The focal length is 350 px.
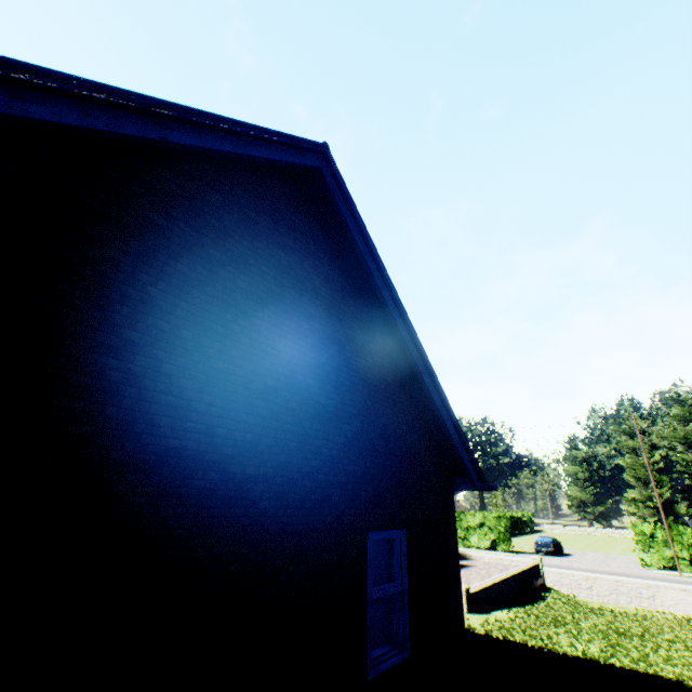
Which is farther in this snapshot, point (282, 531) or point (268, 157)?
point (268, 157)

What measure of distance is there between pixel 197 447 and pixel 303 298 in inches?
96.5

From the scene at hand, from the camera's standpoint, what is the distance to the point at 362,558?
15.2 feet

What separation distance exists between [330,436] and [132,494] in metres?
2.44

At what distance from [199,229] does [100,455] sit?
7.96ft

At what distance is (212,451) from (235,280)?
6.25ft

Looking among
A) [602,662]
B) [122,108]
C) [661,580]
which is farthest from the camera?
[661,580]

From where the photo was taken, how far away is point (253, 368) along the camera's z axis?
3938 millimetres

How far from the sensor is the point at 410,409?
6.62 metres

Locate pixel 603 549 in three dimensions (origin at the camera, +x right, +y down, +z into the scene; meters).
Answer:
(30.14, 23.82, 40.44)

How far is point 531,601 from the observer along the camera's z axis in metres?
14.4

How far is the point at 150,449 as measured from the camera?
2.91 meters

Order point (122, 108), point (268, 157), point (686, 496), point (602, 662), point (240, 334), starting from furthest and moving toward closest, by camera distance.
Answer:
point (686, 496) → point (602, 662) → point (268, 157) → point (240, 334) → point (122, 108)

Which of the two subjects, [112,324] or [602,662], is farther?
[602,662]

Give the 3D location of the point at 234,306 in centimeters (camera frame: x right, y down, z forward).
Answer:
(-127, -45, 392)

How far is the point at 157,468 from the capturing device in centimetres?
291

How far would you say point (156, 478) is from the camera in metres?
2.89

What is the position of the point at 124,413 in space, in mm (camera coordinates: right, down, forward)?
(-1800, 550, 2816)

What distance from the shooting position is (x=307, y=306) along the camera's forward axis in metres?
4.93

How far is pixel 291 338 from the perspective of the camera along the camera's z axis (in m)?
4.52

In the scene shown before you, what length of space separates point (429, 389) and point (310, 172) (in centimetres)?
416

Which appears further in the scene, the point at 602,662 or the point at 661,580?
the point at 661,580

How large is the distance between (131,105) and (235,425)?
2953 mm
